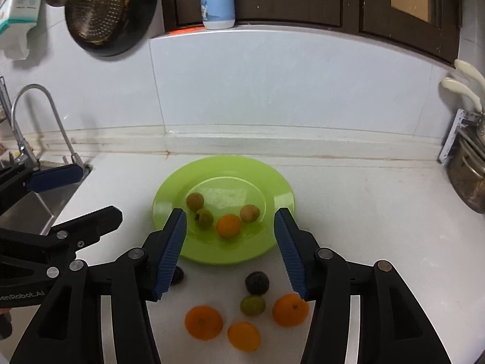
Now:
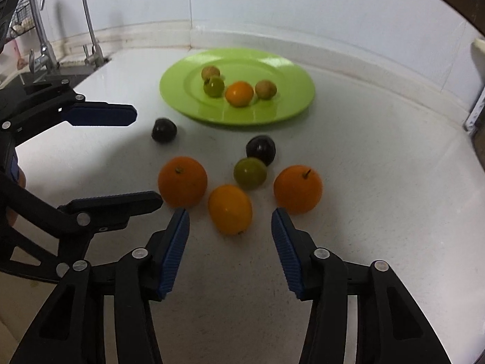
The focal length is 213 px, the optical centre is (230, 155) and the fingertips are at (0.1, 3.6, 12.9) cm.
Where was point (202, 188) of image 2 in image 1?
[220, 328]
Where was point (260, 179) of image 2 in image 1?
[261, 310]
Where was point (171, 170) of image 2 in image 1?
[195, 321]
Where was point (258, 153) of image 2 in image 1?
[256, 291]
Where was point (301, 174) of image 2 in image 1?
[291, 305]
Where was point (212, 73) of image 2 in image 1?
[198, 203]
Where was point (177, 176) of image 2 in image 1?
[201, 325]
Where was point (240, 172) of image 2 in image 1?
[245, 307]
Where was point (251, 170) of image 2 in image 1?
[254, 304]
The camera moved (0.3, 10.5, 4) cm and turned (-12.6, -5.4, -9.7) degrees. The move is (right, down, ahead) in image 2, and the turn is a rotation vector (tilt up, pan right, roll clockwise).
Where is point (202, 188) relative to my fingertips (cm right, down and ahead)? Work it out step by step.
Match in image 1: (220, 328)
Lens distortion: too large to triangulate
Estimated depth ≈ 15.9 cm
Right of the camera = (x - centre x) · depth / focal length = (202 - 230) · 15.9 / 213 = -2.1 cm
Down from the camera = (y - centre y) · depth / focal length = (188 - 155) · 15.9 / 213 = 2.5 cm
Offset = (right, down, depth) - fingertips = (-2.1, 2.5, 15.9) - (0.1, 3.6, 12.9) = (-2.2, -1.1, 3.0) cm
Between the fingers? no
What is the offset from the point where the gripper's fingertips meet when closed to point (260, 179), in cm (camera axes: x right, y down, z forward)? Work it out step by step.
Match in image 1: (261, 310)
Lens distortion: too large to triangulate
Estimated depth ≈ 16.7 cm
Right of the camera = (x - centre x) · depth / focal length = (260 - 230) · 16.7 / 213 = 2.4 cm
Down from the camera = (y - centre y) · depth / focal length = (179 - 155) · 16.7 / 213 = 1.9 cm
Offset = (right, down, depth) - fingertips = (2.4, 1.9, 16.7) - (0.1, 3.6, 12.9) = (2.3, -1.7, 3.8) cm
Between the fingers? no
